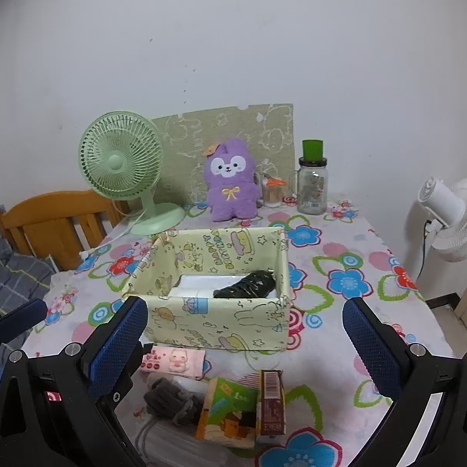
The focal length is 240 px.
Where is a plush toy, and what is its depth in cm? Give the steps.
Position in the image: (234, 192)
Opposite edges: (206, 183), (253, 176)
Span in pixels = sqrt((253 - 206)^2 + (183 - 176)^2) = 48 px
True span: about 12.3 cm
Distance = focal length * true span / span in pixels = 240 * 12.3 / 48 = 61.5 cm
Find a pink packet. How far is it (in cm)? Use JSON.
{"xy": [185, 362], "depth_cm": 25.8}
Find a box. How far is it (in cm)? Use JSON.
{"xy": [196, 322], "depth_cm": 24.7}
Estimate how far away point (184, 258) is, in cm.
38.7
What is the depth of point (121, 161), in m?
0.44
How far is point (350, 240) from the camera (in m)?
0.47
